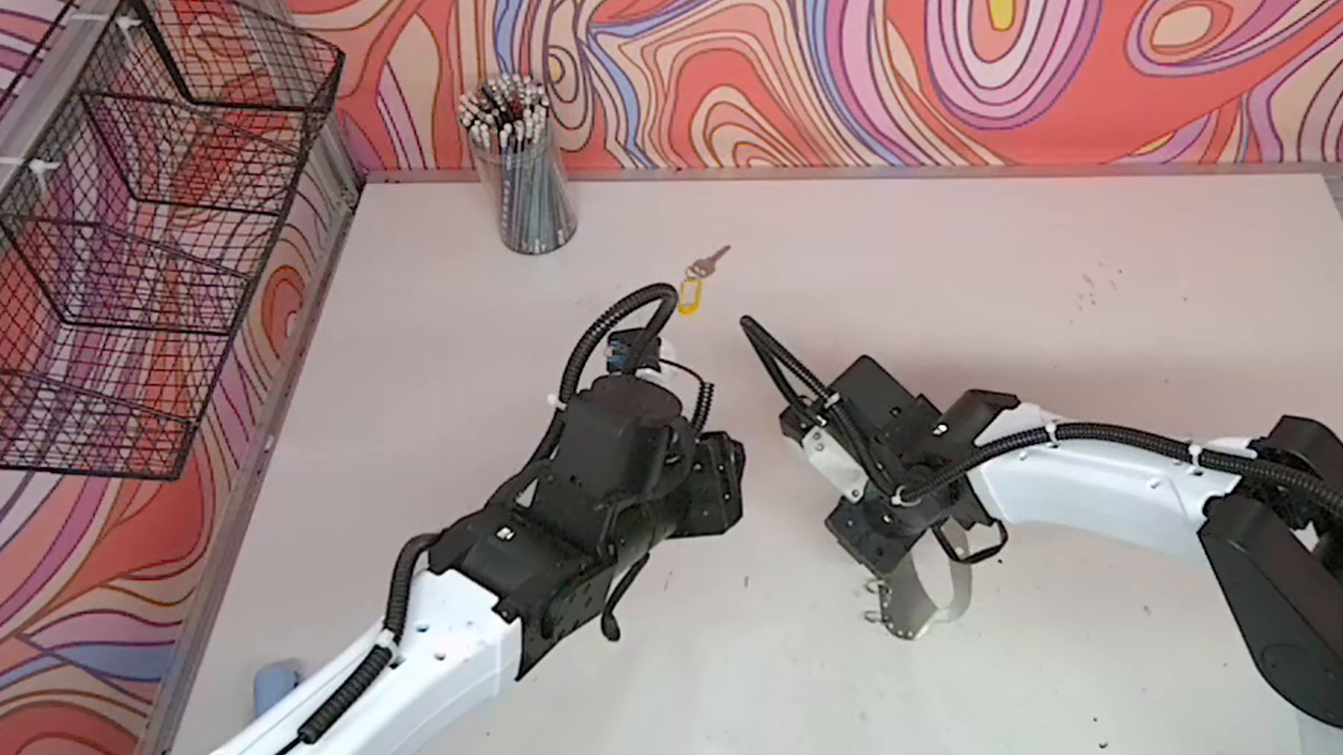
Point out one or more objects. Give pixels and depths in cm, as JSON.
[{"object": "metal cup of pens", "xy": [511, 123], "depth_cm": 103.6}]
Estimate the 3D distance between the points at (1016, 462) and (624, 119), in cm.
73.7
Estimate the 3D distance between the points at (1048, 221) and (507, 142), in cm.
59.6
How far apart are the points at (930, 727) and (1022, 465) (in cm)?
32.9
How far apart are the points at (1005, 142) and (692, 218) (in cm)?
38.0
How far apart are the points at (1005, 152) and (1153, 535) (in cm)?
75.1
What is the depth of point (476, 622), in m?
0.54
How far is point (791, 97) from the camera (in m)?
1.21
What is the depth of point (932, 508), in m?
0.69
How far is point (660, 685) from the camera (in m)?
0.87
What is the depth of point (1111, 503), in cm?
59.3
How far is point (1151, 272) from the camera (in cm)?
115.9
